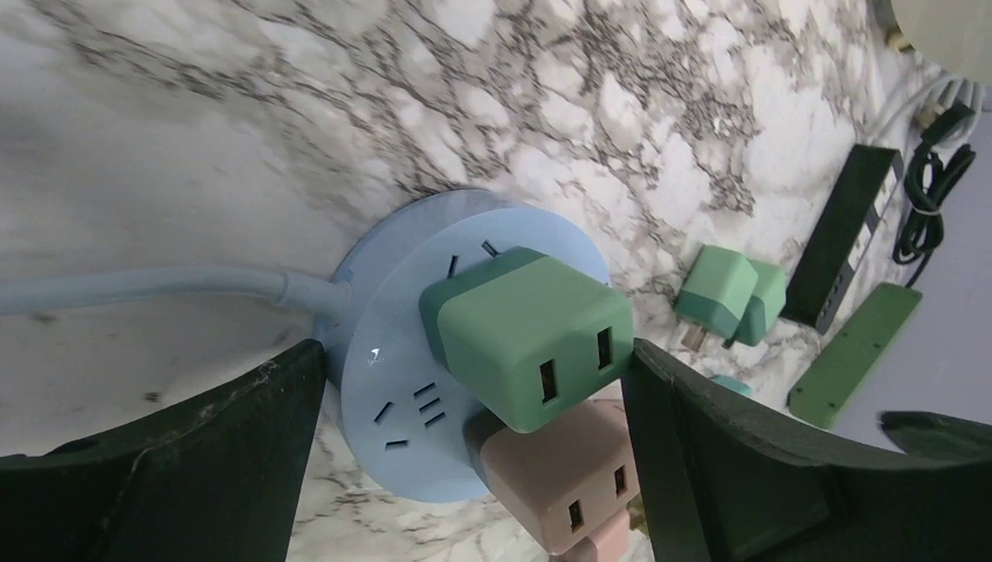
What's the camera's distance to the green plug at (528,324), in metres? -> 0.121 metres
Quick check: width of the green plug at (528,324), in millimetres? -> 46 millimetres
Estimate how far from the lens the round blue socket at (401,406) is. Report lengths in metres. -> 0.153 metres
